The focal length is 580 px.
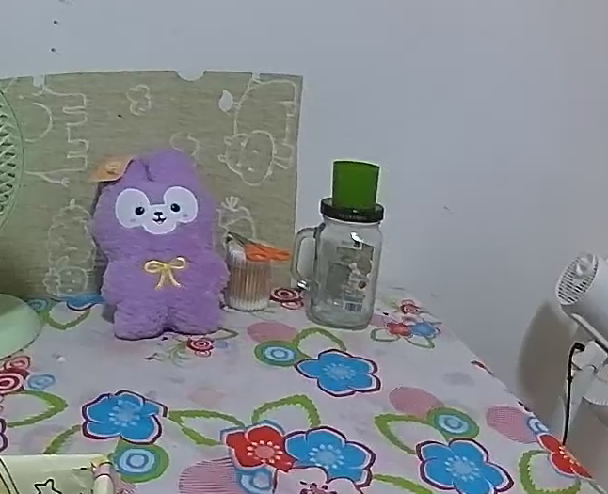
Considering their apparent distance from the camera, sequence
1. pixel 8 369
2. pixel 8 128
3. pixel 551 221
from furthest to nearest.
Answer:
pixel 551 221 > pixel 8 369 > pixel 8 128

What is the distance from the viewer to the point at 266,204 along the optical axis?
75.7 cm

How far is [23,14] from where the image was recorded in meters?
0.59

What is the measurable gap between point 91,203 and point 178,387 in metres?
0.29

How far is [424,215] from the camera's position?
830 mm

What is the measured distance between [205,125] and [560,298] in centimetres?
56.4

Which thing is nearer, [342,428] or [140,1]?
[342,428]

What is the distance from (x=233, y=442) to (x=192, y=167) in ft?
1.20

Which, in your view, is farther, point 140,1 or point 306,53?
point 306,53

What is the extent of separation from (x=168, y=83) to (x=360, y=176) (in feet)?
0.83

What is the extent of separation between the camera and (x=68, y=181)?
66.8 cm

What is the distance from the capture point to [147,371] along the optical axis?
1.751 feet

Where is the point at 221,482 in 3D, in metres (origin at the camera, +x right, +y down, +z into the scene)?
(-0.056, 0.168, 0.387)

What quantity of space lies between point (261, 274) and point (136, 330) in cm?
16.8

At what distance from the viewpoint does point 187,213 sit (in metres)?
0.64

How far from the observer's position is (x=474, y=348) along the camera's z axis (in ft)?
3.04

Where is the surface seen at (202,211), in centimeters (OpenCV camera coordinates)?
(-11.3, -4.1, 65.2)

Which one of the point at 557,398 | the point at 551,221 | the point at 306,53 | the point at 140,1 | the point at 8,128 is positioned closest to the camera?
the point at 8,128

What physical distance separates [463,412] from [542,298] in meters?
0.50

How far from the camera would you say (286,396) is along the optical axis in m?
0.52

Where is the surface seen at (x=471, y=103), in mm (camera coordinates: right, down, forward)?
(245, -215, 804)

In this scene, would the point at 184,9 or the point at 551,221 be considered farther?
the point at 551,221

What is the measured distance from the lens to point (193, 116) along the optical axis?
69.6cm
